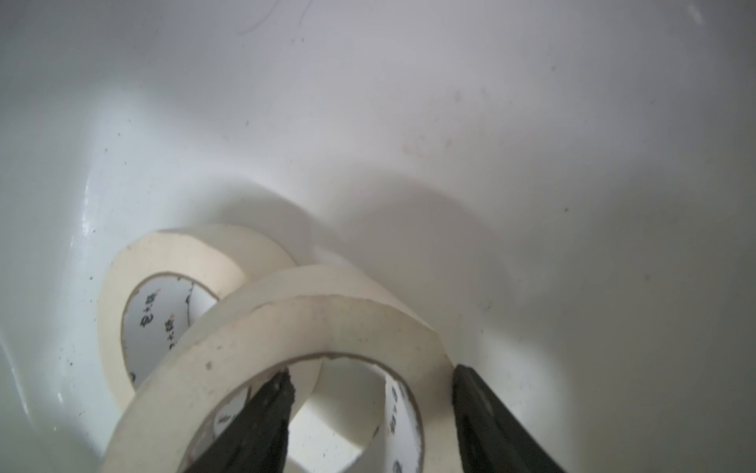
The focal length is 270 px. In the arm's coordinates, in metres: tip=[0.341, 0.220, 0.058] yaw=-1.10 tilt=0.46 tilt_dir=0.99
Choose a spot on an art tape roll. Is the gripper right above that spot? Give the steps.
Art tape roll: pixel (151, 311)
Where the gripper would land: (395, 335)
Error right in the image ≈ -0.130 m
Error up in the image ≈ 0.008 m
Image right, in the arm's axes = (cos(yaw), sin(yaw)) = (cos(-1.10), sin(-1.10)) = (0.454, -0.891)
Image up, in the arm's axes = (-sin(yaw), cos(yaw)) = (0.891, 0.454)
Move = error right × image right + error up × image up = -0.130 × (0.454, -0.891) + 0.008 × (0.891, 0.454) = (-0.052, 0.119) m
Goal = tip + move = (0.341, 0.220) + (-0.052, 0.119) = (0.289, 0.339) m
Distance to move = √((-0.052)² + 0.119²) = 0.130 m
Lined up (within 0.02 m)? 0.130 ≥ 0.02, so no
